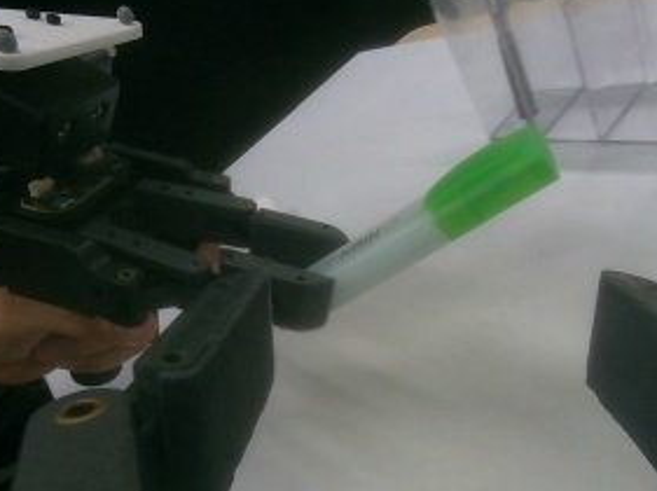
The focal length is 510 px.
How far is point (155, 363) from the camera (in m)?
0.066
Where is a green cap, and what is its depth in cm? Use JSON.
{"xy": [508, 169], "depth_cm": 15.9}
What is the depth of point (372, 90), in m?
0.529
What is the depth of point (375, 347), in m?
0.252
